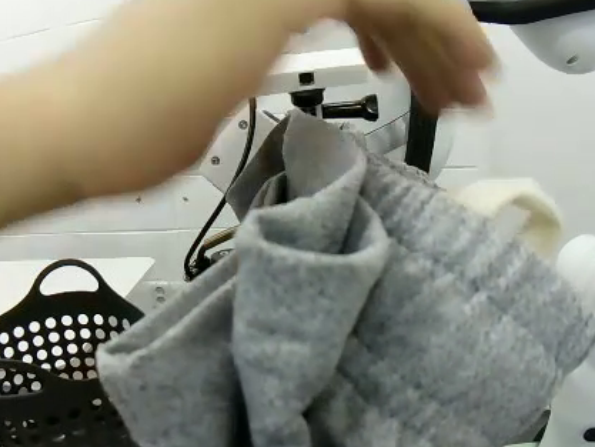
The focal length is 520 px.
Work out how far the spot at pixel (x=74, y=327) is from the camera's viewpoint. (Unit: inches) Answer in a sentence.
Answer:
In this image, the depth of the spot at pixel (x=74, y=327) is roughly 24in.
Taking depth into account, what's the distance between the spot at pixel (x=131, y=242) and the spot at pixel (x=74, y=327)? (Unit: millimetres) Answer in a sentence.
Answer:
The segment joining the spot at pixel (x=131, y=242) and the spot at pixel (x=74, y=327) has a length of 1217mm.
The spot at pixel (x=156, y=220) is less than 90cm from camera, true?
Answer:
No
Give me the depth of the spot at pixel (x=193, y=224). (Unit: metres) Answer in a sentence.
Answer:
The z-distance from the camera to the spot at pixel (x=193, y=224) is 1.77m.
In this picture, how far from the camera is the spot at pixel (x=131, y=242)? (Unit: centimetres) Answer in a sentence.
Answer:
The z-distance from the camera to the spot at pixel (x=131, y=242) is 179cm.
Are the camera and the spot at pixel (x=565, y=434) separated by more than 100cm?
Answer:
No
